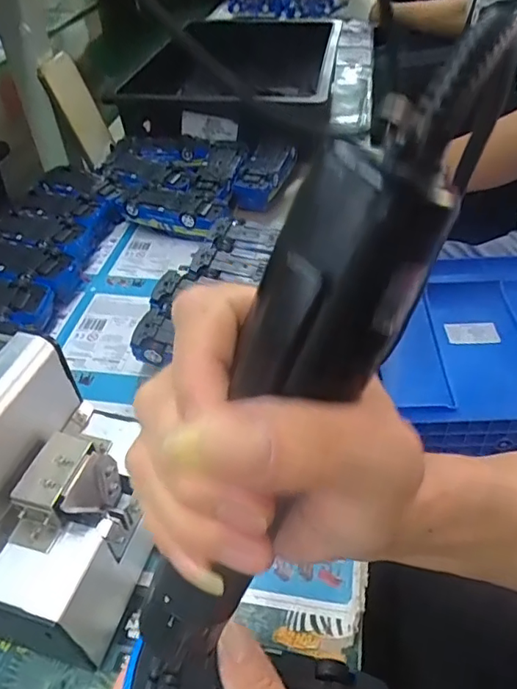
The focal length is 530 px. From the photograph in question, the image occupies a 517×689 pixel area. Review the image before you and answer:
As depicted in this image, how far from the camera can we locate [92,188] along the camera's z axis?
66.8 centimetres

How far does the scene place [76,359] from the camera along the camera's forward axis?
19.82 inches

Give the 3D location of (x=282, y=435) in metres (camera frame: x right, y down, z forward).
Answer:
(0.006, 0.022, 0.125)

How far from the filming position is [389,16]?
4.052ft

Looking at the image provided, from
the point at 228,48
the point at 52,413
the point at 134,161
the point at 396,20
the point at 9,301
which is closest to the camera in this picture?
the point at 52,413

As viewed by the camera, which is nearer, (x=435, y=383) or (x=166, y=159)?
(x=435, y=383)

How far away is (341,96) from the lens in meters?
1.14

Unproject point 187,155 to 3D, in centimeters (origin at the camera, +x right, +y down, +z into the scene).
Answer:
(-10.0, -26.8, 75.2)

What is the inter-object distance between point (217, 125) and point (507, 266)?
1.584 ft

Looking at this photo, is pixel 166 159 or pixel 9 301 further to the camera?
pixel 166 159

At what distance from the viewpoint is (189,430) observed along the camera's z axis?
0.12 meters

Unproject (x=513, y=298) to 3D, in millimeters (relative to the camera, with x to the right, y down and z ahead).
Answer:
(376, -68, 781)

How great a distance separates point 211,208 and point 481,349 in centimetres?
40.6

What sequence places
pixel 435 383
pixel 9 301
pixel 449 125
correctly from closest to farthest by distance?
pixel 449 125 → pixel 9 301 → pixel 435 383

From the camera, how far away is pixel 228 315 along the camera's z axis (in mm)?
151

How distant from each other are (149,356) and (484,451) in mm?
457

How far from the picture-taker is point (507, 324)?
2.469 ft

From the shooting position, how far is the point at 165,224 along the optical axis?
630 millimetres

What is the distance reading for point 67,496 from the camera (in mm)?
283

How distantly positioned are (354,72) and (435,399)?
2.849ft

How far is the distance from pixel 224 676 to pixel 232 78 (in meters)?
1.16

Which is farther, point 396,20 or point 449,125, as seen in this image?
point 396,20

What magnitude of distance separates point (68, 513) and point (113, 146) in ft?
2.04
